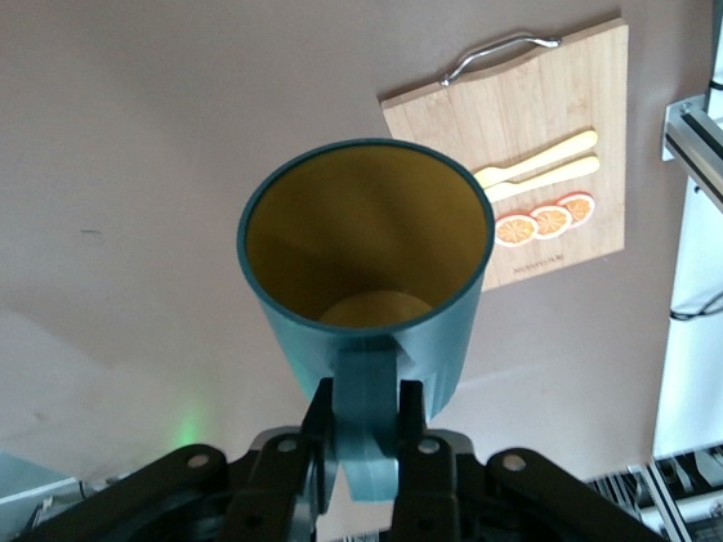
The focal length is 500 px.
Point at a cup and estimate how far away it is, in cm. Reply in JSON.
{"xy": [366, 236], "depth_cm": 21.2}
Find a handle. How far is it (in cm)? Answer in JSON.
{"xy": [549, 43], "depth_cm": 46.2}
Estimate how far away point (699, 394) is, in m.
1.136
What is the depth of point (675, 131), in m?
0.543
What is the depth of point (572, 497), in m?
0.098
